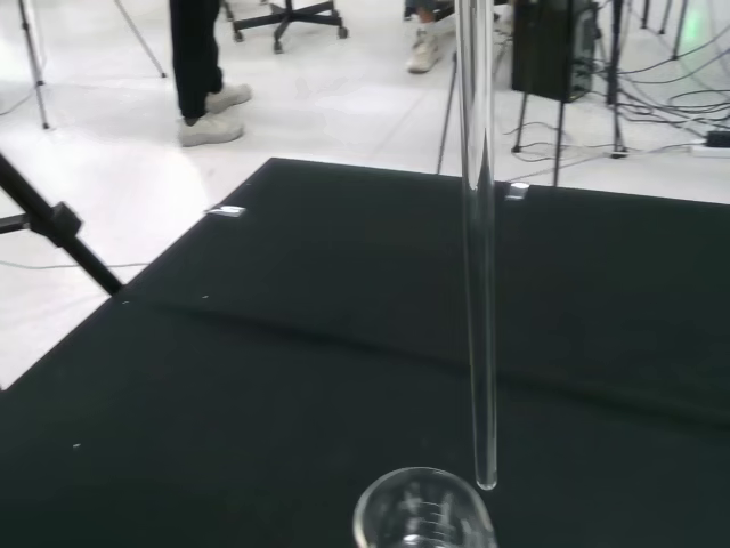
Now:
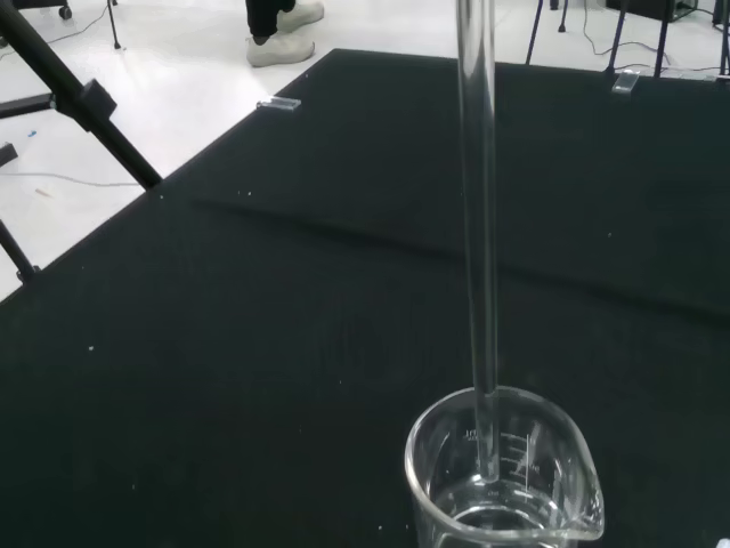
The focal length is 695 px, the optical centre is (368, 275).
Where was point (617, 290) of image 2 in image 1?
[514, 375]
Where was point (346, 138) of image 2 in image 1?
[287, 244]
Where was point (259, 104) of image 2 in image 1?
[207, 212]
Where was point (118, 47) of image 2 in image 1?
[46, 127]
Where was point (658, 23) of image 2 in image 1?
[557, 104]
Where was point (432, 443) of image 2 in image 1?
[374, 514]
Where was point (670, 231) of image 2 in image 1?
[554, 323]
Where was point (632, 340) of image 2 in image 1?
[526, 417]
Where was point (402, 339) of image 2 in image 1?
[344, 425]
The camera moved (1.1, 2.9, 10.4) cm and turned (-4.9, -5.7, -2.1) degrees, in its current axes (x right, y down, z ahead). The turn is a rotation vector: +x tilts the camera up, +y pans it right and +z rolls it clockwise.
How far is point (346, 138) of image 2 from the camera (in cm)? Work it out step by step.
Same point in image 1: (287, 244)
Lens distortion: small
Without the rotation = (287, 244) rotated by (4.9, 5.7, 2.1) degrees = (358, 183)
Shift in y = 183 - 138 = 45 px
Pixels from centre = 183 - 275 = -92 px
Depth = (focal length * move down - pixels from centre * move ahead) / shift = (695 * 2.9 - (-92) * 10.4) / 45 = (2015.5 - (-956.8)) / 45 = 2972.3 / 45 = 66.1 cm
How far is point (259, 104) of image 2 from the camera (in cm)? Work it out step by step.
Same point in image 1: (207, 212)
Lens distortion: small
Without the rotation = (207, 212) rotated by (4.9, 5.7, 2.1) degrees = (280, 148)
Shift in y = 148 - 104 = 44 px
Pixels from centre = 148 - 275 = -127 px
Depth = (focal length * move down - pixels from centre * move ahead) / shift = (695 * 2.9 - (-127) * 10.4) / 44 = (2015.5 - (-1320.8)) / 44 = 3336.3 / 44 = 75.8 cm
